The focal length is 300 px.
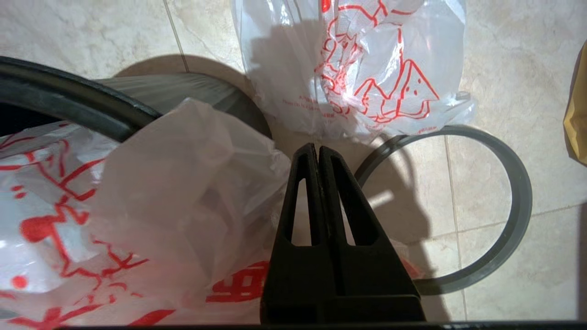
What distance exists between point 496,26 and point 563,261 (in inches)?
14.13

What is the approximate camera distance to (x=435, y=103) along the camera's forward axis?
0.997 feet

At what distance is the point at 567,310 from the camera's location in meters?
0.46

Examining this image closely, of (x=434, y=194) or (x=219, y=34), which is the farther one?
(x=434, y=194)

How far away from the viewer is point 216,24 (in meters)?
0.34

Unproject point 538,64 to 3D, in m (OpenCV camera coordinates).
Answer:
(0.297, -0.124, 0.359)

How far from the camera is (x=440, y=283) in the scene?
0.44 metres

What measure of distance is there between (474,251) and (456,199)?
0.09m

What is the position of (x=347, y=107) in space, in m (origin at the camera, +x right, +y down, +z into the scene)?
(0.049, -0.055, 0.279)

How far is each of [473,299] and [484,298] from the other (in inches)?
0.67

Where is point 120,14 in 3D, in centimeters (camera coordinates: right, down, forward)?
(-20.0, -17.3, 33.4)

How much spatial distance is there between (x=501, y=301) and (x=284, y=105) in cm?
45.0

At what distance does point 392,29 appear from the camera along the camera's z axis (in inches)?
9.62

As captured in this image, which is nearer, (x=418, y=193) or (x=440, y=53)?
(x=440, y=53)

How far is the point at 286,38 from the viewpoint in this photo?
30.9 cm

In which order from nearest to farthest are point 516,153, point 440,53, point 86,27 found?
point 440,53
point 86,27
point 516,153

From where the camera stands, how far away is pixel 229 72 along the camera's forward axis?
0.35m

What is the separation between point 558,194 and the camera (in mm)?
406

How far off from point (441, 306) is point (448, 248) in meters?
0.10

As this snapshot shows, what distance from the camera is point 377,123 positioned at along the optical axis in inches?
11.92

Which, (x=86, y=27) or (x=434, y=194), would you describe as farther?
(x=434, y=194)

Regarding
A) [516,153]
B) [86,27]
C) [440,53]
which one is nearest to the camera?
[440,53]

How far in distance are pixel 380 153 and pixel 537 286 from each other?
332 mm
